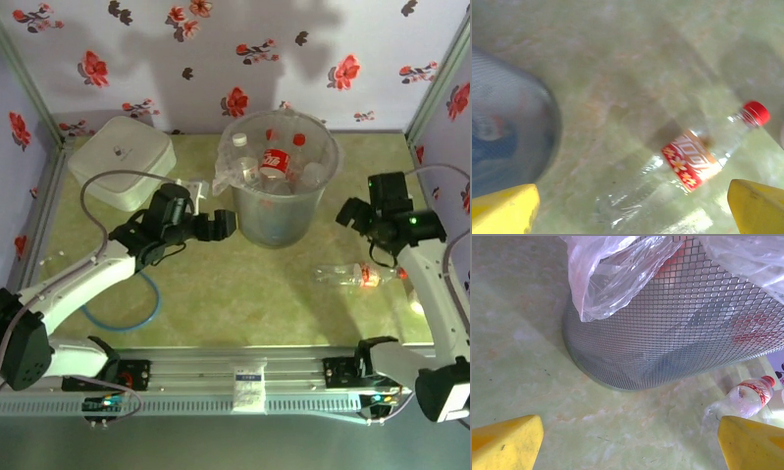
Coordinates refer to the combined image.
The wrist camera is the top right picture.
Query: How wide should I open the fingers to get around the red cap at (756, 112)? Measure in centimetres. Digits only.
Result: 3.1
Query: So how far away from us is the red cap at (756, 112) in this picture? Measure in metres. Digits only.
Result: 0.215
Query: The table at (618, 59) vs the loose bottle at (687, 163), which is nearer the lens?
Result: loose bottle
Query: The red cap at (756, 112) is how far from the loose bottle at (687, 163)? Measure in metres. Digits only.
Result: 0.099
